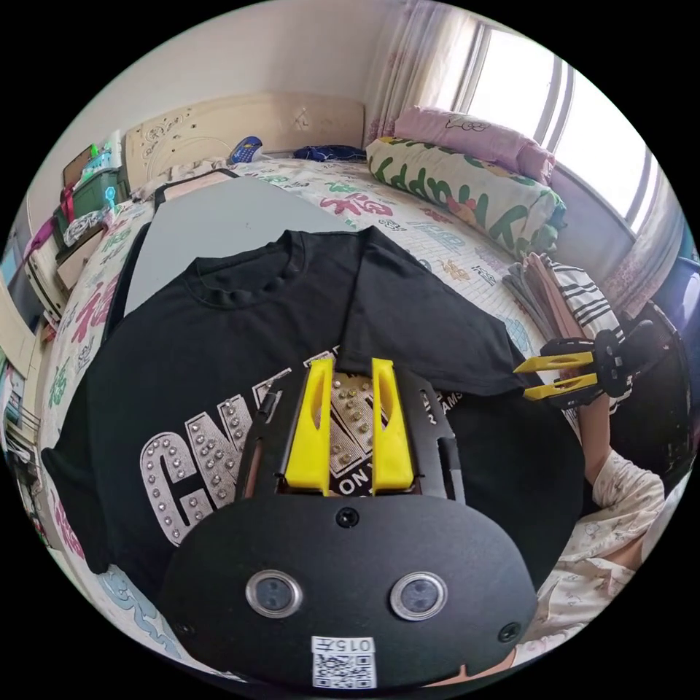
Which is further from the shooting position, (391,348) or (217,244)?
(217,244)

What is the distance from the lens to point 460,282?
1.599ft

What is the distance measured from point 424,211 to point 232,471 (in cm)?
113.5

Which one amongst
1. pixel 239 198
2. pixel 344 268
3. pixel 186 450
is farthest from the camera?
pixel 239 198

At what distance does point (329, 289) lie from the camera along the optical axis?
1.149 ft

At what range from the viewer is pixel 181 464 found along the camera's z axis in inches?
6.97

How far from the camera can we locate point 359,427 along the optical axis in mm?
235

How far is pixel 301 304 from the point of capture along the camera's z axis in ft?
1.063

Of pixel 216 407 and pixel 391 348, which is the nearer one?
pixel 216 407

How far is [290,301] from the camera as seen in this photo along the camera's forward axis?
32.5 cm

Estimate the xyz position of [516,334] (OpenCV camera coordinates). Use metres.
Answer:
(0.415, -0.061, 0.425)

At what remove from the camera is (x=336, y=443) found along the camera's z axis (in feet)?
0.729

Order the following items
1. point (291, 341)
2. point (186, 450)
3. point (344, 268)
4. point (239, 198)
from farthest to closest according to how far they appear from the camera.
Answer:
point (239, 198) > point (344, 268) > point (291, 341) > point (186, 450)

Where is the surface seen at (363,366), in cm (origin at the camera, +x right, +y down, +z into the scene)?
(1.2, 1.1, 27.1)

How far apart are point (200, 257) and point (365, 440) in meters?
0.474

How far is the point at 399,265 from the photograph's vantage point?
1.330 feet

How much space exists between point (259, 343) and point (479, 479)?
0.365 m

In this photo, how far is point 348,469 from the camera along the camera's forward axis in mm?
210

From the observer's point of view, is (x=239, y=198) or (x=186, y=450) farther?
(x=239, y=198)

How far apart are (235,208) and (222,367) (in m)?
0.665

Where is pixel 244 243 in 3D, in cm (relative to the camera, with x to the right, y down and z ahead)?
(-26.4, -27.5, 41.0)

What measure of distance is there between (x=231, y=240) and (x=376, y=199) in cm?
68.1

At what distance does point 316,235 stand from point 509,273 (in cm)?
71.8
